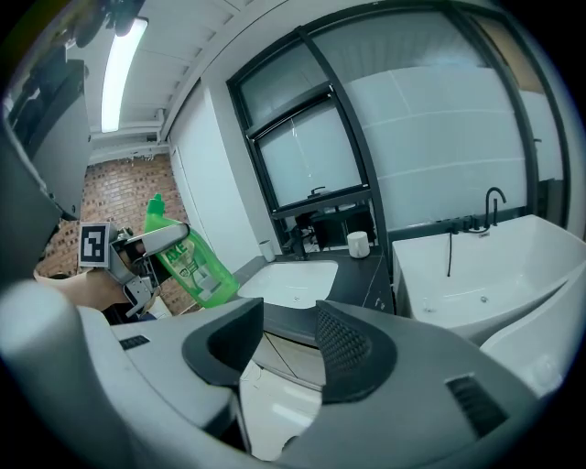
1. is the camera less than 10 cm away from the labelled bottle located at [192, 261]
Answer yes or no.
no
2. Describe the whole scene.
This looks like a bathroom seen through a wide-angle lens, with a sink set in a dark counter and a white bathtub beneath dark-framed glass panels. A robotic gripper on the left holds a green bottle, while the dark fingers of another gripper reach in from the bottom. A bright strip light hangs from the ceiling.
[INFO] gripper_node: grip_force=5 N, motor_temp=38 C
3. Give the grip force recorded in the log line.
5 N
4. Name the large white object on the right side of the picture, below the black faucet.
It is a white bathtub.
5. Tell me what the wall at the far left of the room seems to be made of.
Brick
6. Less than 300 cm between the lens and the spot at pixel [287, 185]? Answer yes or no.
yes
